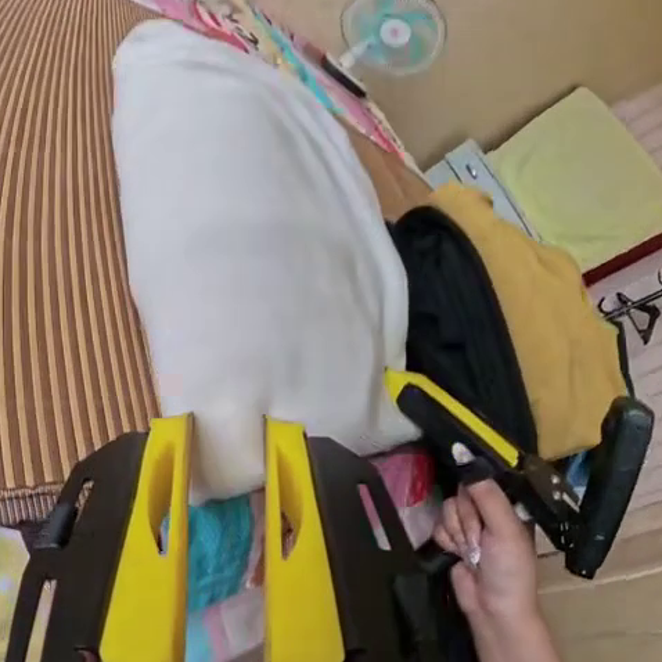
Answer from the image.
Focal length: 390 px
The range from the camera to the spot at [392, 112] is two hundred forty-three centimetres.
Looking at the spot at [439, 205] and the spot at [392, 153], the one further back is the spot at [392, 153].
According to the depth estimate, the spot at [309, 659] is five centimetres from the camera.
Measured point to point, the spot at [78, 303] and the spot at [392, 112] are two hundred sixty-eight centimetres apart.
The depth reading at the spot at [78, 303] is twenty-three centimetres.
